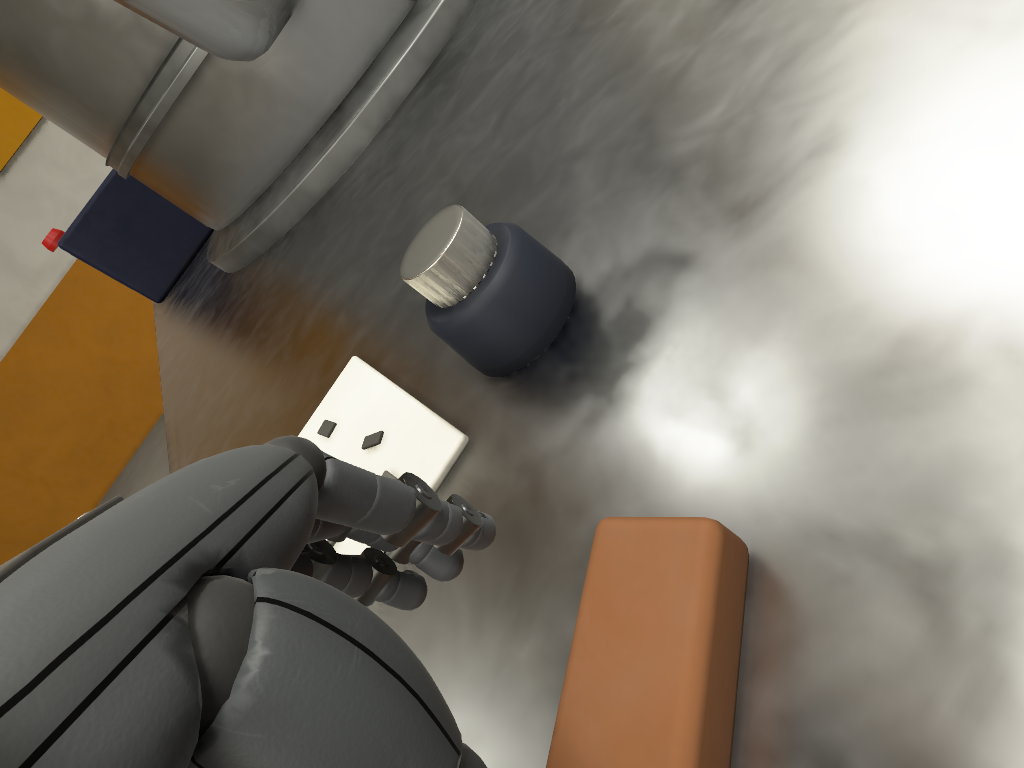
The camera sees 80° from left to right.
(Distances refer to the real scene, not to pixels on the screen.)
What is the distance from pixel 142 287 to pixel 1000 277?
6.869ft

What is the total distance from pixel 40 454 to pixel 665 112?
6.287 metres

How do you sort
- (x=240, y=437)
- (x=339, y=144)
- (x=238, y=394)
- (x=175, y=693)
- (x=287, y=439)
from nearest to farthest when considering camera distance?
1. (x=175, y=693)
2. (x=287, y=439)
3. (x=240, y=437)
4. (x=238, y=394)
5. (x=339, y=144)

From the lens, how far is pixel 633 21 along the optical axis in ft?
1.632

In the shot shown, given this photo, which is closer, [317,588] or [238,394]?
[317,588]

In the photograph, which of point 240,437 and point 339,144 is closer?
point 240,437

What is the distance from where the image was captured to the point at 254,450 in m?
0.105

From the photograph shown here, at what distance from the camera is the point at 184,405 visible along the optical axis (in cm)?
92.4

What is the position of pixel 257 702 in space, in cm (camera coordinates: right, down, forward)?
(-2.8, 3.5, 6.7)

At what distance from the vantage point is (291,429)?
0.561 m

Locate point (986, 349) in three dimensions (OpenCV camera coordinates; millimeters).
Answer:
(147, -11, 187)

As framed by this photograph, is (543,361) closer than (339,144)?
Yes

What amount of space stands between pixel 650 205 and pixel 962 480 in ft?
0.734

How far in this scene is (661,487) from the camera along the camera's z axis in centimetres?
24.4

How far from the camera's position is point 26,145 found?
4.606 metres

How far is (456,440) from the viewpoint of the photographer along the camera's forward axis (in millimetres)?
349

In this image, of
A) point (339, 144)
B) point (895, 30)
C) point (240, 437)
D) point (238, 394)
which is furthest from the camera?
point (339, 144)

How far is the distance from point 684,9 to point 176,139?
0.893 meters

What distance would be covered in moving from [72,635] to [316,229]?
930 millimetres

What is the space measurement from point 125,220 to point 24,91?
82.9 cm

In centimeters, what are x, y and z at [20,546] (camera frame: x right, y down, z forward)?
(-422.6, 139.7, 520.4)

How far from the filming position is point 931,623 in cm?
16.2

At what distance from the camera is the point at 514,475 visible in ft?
1.018
